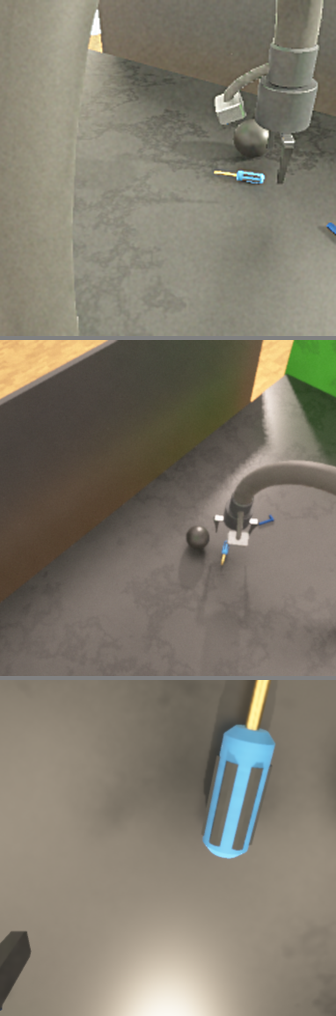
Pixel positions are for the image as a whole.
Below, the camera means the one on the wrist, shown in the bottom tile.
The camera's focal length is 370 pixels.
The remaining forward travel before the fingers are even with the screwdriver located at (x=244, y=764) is 26 millimetres.
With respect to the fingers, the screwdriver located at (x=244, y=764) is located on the right.
